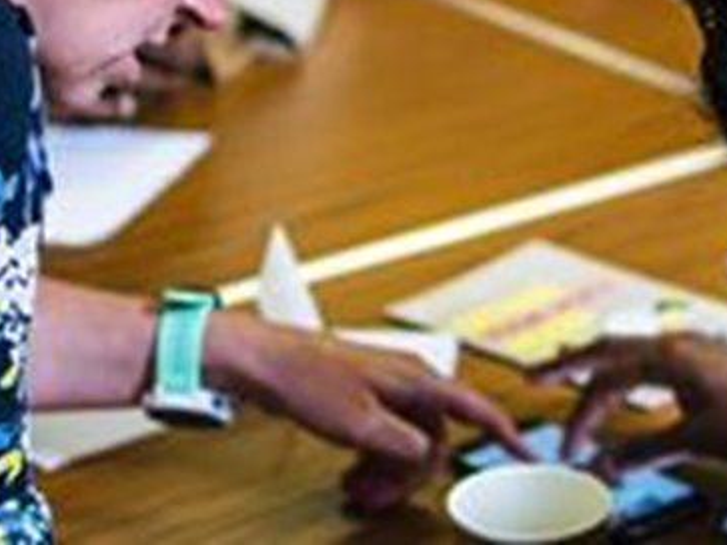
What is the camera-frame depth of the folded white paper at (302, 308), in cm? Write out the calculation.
Opposite edges: (263, 248), (455, 373)
Actual size across the line of sight ≈ 12.3 cm
Size in pixels = √((455 - 263)² + (373 - 248)²) = 229 px
Focal length ≈ 4580 px
Depth = focal length × actual size / size in pixels = 4580 × 12.3 / 229 = 246.0 cm
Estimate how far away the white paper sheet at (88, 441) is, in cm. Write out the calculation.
Opposite edges: (29, 441), (164, 428)
Actual size across the line of sight ≈ 7.0 cm
Size in pixels = √((164 - 29)² + (441 - 428)²) = 136 px
Depth = focal length × actual size / size in pixels = 4580 × 7.0 / 136 = 235.7 cm
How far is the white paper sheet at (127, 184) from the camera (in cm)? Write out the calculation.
Opposite edges: (45, 143), (212, 143)
Actual size across the line of sight ≈ 9.9 cm
Size in pixels = 212 - 45 = 167 px
Depth = focal length × actual size / size in pixels = 4580 × 9.9 / 167 = 271.5 cm
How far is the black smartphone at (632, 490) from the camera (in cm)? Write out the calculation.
Opposite edges: (478, 441), (675, 526)
Actual size across the line of sight ≈ 10.7 cm
Size in pixels = √((675 - 478)² + (526 - 441)²) = 215 px
Depth = focal length × actual size / size in pixels = 4580 × 10.7 / 215 = 227.9 cm
